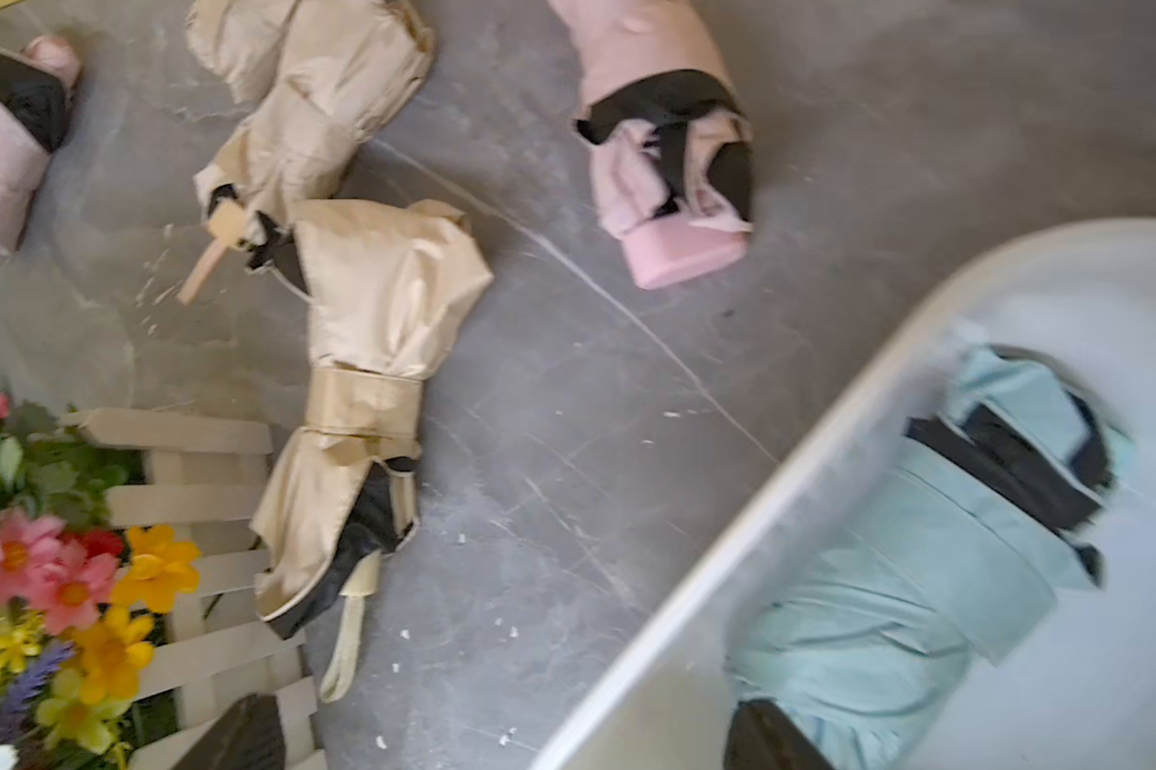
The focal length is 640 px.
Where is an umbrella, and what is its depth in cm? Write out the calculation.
Location: (392, 267)
Edges: (329, 701), (398, 208)
Apparent size = sqrt((398 - 329)^2 + (701 - 208)^2) = 498 px
True size ≈ 25.6 cm
Depth = focal length * true size / apparent size = 640 * 25.6 / 498 = 32.9 cm
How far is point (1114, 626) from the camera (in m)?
0.24
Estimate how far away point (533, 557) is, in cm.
33.4
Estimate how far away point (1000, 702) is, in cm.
25.0
